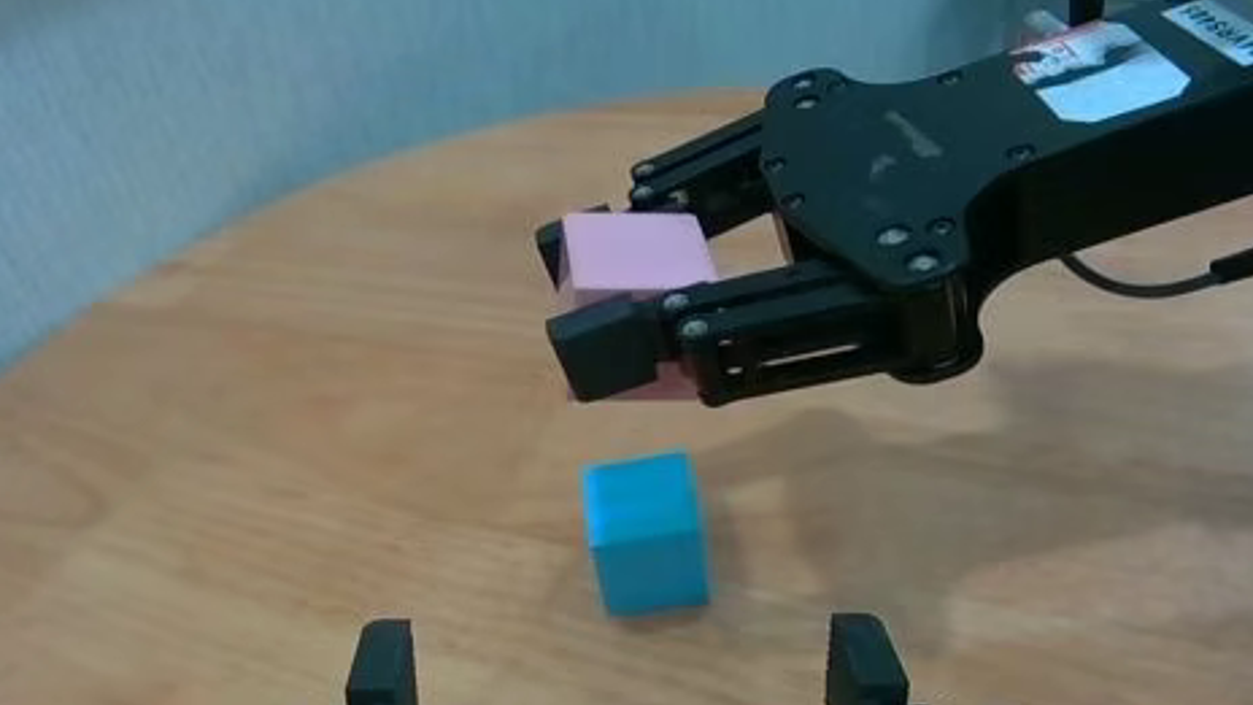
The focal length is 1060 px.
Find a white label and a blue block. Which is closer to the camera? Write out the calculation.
White label: pixel (1243, 41), depth ≈ 20.1 cm
Blue block: pixel (641, 506), depth ≈ 28.4 cm
Depths: 20.1 < 28.4
Closer: white label
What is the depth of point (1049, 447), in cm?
31.5
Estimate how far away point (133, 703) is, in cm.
29.9
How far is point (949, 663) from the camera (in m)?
0.266
